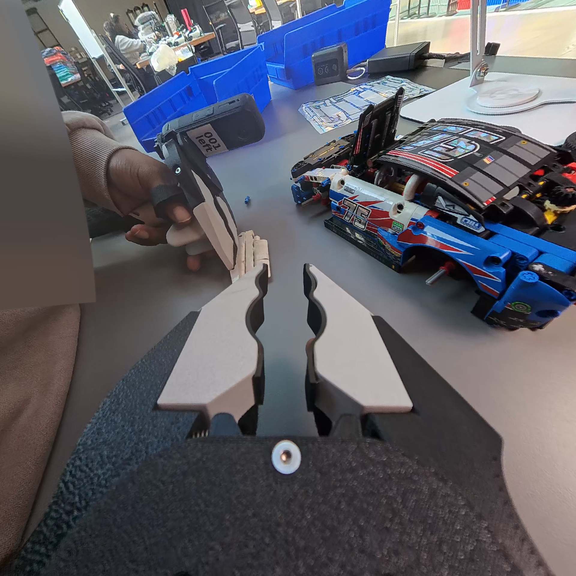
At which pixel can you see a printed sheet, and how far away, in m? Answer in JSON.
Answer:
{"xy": [358, 99], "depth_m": 0.465}

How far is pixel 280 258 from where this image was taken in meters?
0.247

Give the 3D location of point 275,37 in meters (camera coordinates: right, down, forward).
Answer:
(-0.034, -0.703, 0.678)

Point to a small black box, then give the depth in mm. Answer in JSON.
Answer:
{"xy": [329, 64], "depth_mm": 548}

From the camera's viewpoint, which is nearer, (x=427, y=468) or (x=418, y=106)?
(x=427, y=468)

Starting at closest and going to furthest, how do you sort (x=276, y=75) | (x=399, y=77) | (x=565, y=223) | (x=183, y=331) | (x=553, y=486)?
(x=183, y=331)
(x=553, y=486)
(x=565, y=223)
(x=399, y=77)
(x=276, y=75)

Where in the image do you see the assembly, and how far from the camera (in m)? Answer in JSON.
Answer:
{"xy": [254, 252], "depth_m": 0.254}

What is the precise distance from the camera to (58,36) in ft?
14.411

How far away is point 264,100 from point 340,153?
439mm

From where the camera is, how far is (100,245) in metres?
0.363

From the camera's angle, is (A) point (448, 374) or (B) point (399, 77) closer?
(A) point (448, 374)

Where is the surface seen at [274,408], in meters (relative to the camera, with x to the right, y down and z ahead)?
(-0.009, 0.079, 0.159)

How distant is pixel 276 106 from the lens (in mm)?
573

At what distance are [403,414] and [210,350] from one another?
0.058m

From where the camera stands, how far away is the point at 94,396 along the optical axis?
0.200 metres

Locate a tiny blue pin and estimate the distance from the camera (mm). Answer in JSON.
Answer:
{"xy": [247, 199], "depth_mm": 327}

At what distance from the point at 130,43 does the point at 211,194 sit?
4.228 meters

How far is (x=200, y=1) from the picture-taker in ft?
13.543

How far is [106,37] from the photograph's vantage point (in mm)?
2129

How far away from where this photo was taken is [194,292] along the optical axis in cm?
24.7

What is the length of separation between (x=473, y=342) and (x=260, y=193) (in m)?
0.293
